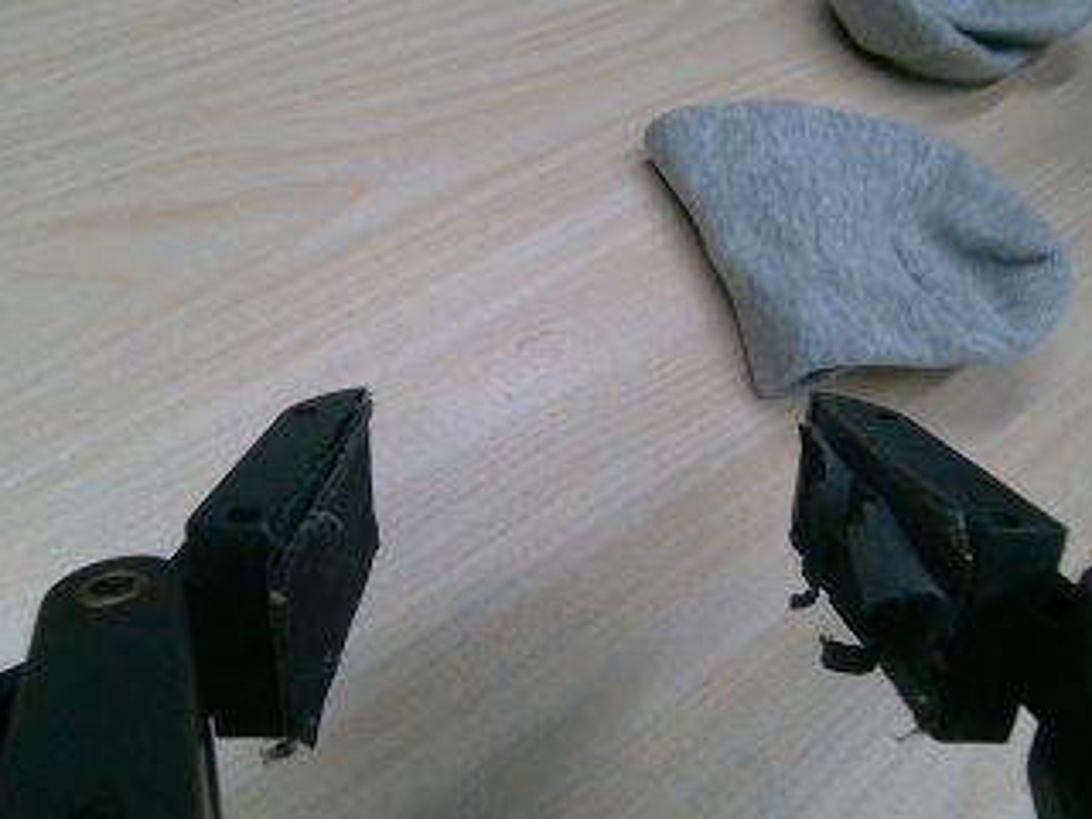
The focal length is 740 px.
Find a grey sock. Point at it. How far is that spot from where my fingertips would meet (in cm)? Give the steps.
Where the fingertips would meet: pixel (588, 459), depth ≈ 11.4 cm
Grey sock: pixel (888, 264), depth ≈ 15.6 cm
Forward = object depth - fingertip depth = 15.6 - 11.4 = 4.2 cm
Right of the fingertips ≈ 6.7 cm
Down from the fingertips ≈ -3.8 cm
Total distance = √(forward² + right² + down²) = √(4.2² + 6.7² + (-3.8)²) = 8.8 cm
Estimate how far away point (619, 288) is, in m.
0.168
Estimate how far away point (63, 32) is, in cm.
19.4
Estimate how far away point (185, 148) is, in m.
0.176
